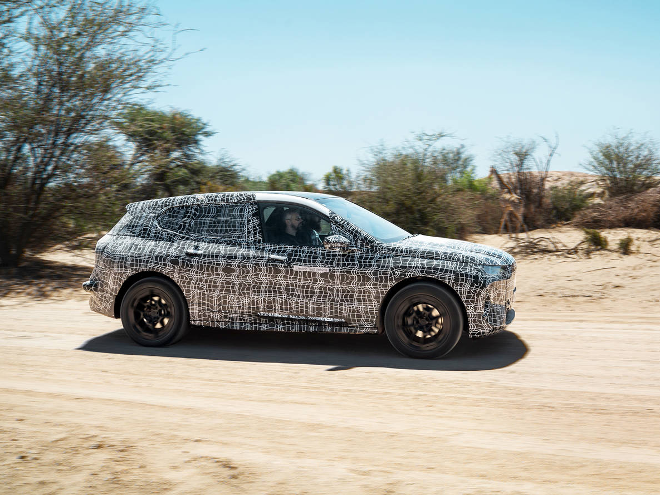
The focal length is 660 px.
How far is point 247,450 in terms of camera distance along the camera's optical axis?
4.43m

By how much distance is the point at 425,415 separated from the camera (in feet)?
16.8

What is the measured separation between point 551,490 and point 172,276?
198 inches

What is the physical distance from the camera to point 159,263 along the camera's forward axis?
764cm

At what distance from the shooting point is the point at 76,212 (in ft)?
48.3

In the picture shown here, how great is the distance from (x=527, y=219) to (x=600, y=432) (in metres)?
19.3

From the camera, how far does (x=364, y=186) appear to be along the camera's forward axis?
18.2 m

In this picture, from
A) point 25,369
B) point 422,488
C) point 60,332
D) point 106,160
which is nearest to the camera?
point 422,488

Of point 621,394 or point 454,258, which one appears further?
point 454,258

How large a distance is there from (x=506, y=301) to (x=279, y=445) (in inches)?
138

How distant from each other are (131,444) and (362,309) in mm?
3040

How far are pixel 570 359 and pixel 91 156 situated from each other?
11.4 metres

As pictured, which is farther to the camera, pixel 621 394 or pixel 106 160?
pixel 106 160

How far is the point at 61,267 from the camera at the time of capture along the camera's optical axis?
50.6ft

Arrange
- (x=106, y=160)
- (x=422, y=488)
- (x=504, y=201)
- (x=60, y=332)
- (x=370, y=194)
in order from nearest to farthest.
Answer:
(x=422, y=488), (x=60, y=332), (x=106, y=160), (x=370, y=194), (x=504, y=201)

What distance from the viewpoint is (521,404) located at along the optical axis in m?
5.34

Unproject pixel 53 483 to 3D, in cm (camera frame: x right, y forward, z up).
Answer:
(-164, 391, -140)

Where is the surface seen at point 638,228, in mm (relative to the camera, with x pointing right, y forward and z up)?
(9016, 19417, 571)

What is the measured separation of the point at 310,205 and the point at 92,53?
29.6 feet

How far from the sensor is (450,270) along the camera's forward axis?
6.68 metres

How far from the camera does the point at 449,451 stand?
436 cm

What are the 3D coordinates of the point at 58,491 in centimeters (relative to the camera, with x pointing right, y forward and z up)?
(-157, 379, -141)
